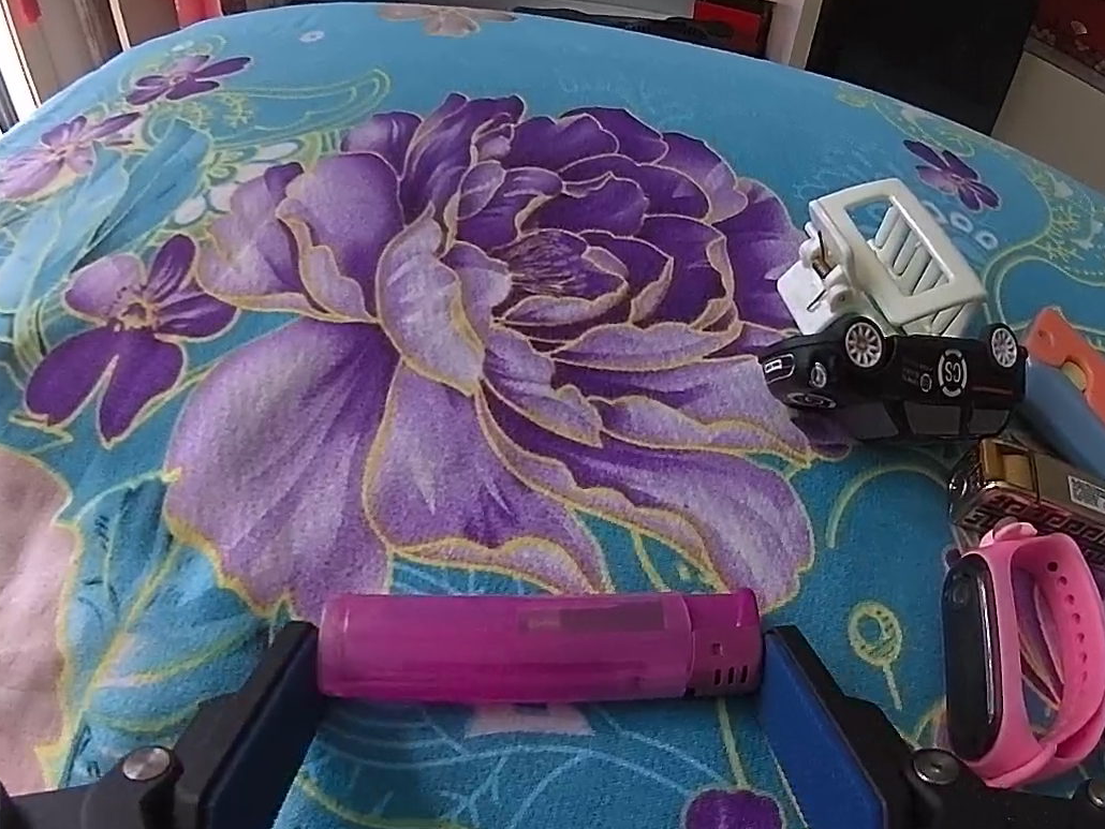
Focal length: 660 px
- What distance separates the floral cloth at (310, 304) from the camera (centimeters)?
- around 17.1 centimeters
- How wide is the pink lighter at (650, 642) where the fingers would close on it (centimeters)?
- around 1.9 centimeters
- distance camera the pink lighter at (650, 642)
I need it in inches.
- around 4.3 inches
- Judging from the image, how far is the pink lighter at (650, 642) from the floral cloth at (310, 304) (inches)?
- around 5.0 inches
